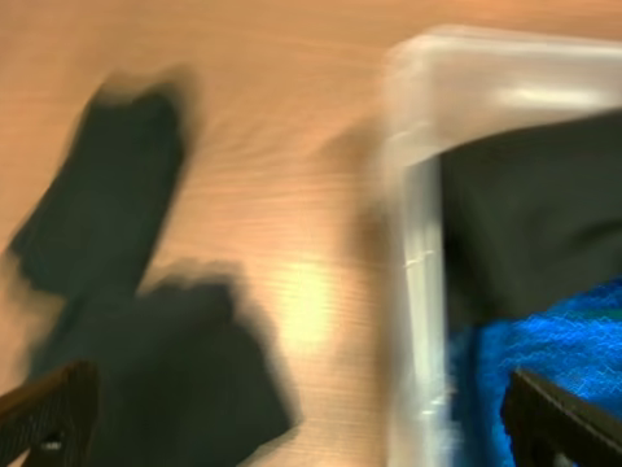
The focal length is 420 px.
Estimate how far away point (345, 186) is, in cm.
39.3
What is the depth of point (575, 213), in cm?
26.3
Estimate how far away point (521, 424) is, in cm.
8.8
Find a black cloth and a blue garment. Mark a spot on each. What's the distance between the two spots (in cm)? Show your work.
Black cloth: pixel (578, 195), depth ≈ 26.4 cm
Blue garment: pixel (618, 343), depth ≈ 27.9 cm
Gap in the image plane ≈ 10.4 cm
Depth gap = 27.9 − 26.4 = 1.5 cm
Distance = √(gap in the image plane² + depth gap²) = √(10.4² + 1.5²) = 10.5 cm
